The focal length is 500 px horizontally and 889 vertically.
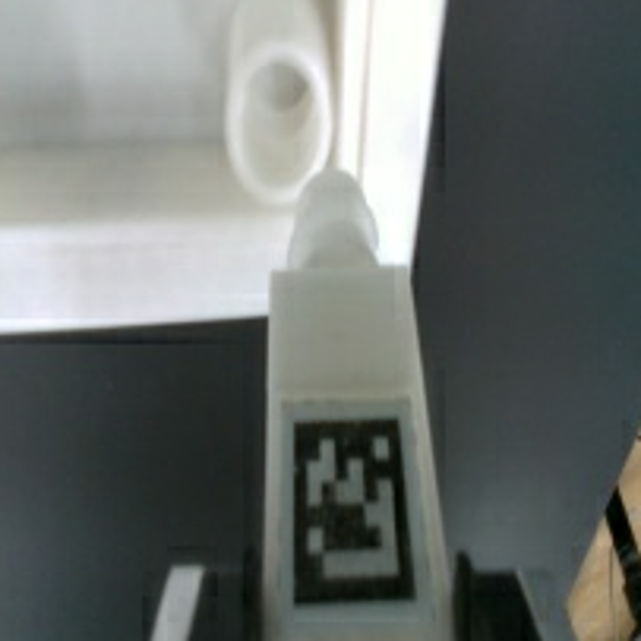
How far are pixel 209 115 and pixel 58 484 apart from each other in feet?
0.499

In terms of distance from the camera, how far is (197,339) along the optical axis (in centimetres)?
22.6

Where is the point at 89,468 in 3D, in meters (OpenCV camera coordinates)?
(-0.117, 0.042, 0.255)

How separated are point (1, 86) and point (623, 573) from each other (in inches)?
24.51

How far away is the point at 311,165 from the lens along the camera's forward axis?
0.526ft

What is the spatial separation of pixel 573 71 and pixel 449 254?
6.1 centimetres

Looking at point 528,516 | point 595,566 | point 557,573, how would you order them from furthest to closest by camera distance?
point 595,566 → point 557,573 → point 528,516

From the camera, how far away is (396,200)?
0.555 feet

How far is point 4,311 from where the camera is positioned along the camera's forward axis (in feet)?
0.570

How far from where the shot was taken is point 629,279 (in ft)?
0.758

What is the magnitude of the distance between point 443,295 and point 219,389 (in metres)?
0.108

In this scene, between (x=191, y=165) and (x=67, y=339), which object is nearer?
(x=191, y=165)

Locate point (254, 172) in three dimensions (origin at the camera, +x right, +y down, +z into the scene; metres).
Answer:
(-0.021, -0.027, 0.160)

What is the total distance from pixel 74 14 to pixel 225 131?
2.03 inches

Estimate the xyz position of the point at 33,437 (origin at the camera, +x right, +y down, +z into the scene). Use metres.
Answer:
(-0.138, 0.032, 0.242)

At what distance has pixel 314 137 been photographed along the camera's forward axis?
160 millimetres

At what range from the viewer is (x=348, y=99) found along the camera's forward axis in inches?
6.04

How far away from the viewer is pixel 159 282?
174 mm

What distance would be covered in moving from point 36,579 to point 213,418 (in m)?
0.132

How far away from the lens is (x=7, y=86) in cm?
16.9

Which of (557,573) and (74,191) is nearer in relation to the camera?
(74,191)

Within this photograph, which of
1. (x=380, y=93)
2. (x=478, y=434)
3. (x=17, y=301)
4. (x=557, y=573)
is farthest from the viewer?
(x=557, y=573)

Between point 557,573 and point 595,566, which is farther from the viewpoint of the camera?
point 595,566
